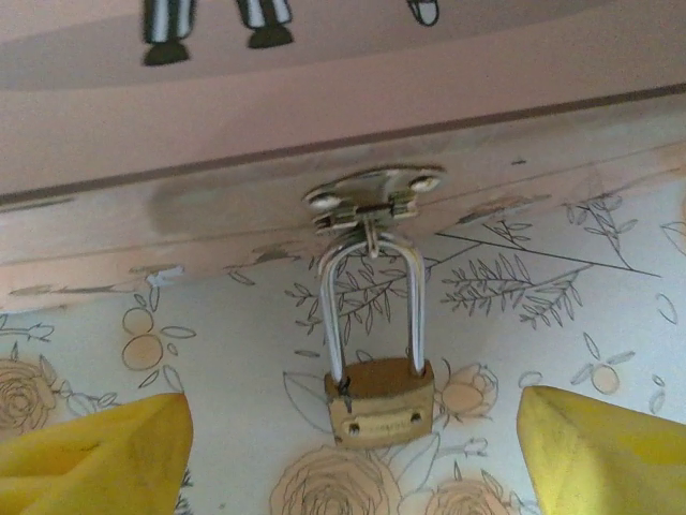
Prompt: Which has the lower depth value, pixel x=398, y=372 or the pink box at x=323, y=119?
Response: Should be the pink box at x=323, y=119.

Prompt: Depth to pixel x=457, y=407, please.
Response: Roughly 13.5 centimeters from the viewpoint.

Prompt: How far away from the viewer does pixel x=35, y=288 sit?
Response: I'd estimate 10.0 centimeters.

Prompt: Can you tell if pixel x=356, y=373 is more than 18 centimeters away from the camera? True or false?
Response: false

Prompt: What's the distance from my viewpoint to pixel x=421, y=341?
Response: Around 10.6 centimeters.

Prompt: From where the camera is, is pixel x=632, y=27 the more distant one compared to pixel x=166, y=456? True or false?
Response: false

